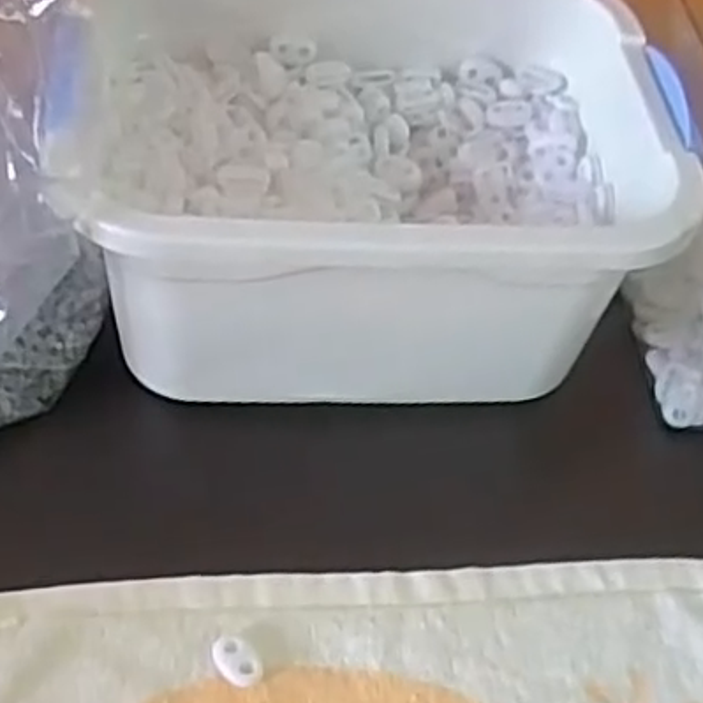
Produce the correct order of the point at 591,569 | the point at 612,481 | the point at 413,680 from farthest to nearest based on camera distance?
the point at 612,481 > the point at 591,569 > the point at 413,680

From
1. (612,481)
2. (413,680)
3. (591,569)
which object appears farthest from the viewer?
(612,481)

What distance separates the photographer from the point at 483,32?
0.523 m

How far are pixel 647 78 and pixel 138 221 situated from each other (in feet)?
0.779

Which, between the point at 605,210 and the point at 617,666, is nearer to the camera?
the point at 617,666

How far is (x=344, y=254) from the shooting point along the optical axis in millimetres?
372

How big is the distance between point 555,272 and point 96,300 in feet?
0.646

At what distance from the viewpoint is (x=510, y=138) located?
50.9cm

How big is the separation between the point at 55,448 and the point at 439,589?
0.663 feet

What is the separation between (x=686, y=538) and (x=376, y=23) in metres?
0.290

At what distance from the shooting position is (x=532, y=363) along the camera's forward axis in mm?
460

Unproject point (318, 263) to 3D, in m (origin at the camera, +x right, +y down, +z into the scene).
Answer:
(-0.012, -0.031, 0.376)

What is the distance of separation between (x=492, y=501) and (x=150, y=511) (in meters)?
0.178

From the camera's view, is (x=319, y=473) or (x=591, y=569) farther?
(x=319, y=473)

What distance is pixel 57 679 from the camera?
0.363m

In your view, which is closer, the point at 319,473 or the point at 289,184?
the point at 289,184

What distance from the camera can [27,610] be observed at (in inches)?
14.90

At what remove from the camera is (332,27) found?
19.97 inches

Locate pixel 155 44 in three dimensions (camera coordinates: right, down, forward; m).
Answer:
(-0.090, -0.139, 0.483)

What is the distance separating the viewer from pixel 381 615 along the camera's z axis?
1.303 ft

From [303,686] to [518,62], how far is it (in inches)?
12.75

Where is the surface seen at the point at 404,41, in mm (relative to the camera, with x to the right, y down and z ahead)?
(26, -149, 516)

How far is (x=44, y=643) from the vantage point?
0.368 metres
